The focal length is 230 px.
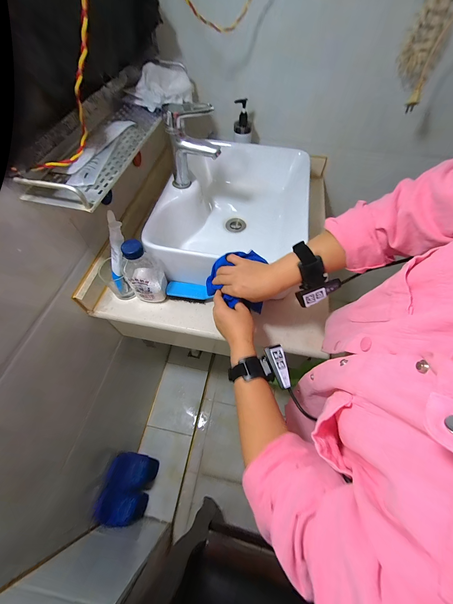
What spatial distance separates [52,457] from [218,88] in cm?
137.5

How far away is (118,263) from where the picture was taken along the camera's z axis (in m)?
0.504

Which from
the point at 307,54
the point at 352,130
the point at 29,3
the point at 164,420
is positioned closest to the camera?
the point at 29,3

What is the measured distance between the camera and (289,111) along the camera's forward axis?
30.43 inches

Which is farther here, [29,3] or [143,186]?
[143,186]

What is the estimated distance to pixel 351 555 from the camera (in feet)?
0.467

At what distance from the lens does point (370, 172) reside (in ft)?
2.804

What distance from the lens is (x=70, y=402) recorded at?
956mm

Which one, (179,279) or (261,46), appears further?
(261,46)

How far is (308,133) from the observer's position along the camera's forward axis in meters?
0.810

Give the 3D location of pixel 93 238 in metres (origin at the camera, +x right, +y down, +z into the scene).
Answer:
(-0.326, -0.156, 0.553)

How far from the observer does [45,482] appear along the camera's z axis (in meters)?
0.725

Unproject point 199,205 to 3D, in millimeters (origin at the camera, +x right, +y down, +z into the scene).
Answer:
(-78, -276, 643)

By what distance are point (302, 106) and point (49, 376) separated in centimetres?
140.8

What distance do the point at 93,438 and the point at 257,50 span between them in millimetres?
1467

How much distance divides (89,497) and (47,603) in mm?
375

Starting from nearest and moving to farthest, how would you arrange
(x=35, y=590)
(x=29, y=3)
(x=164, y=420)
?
(x=29, y=3) → (x=35, y=590) → (x=164, y=420)

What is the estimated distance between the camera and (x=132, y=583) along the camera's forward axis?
0.558 metres

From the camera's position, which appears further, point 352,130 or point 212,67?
point 352,130

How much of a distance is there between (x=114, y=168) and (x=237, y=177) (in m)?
0.452

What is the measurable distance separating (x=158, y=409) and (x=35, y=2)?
127.9 centimetres

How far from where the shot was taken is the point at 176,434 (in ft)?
3.626

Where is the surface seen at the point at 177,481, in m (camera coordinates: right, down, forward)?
(-0.218, 0.803, 1.012)
